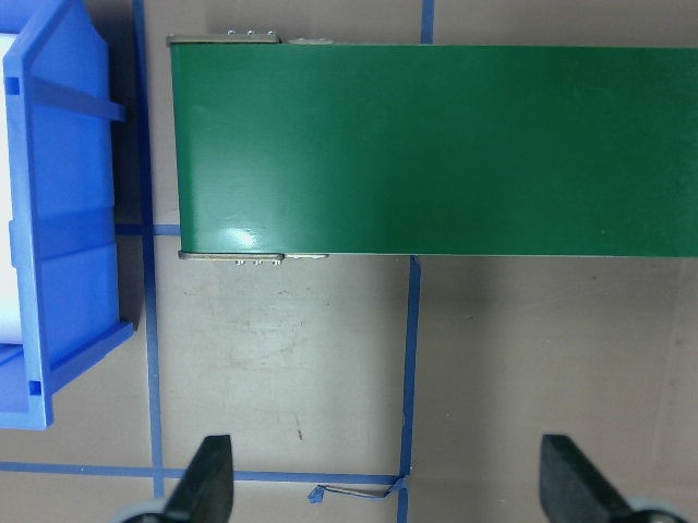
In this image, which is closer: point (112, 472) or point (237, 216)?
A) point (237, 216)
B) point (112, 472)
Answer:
A)
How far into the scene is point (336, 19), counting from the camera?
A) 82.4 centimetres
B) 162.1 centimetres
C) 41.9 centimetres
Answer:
C)
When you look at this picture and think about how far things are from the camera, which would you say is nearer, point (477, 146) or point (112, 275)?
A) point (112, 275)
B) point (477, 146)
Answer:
B)
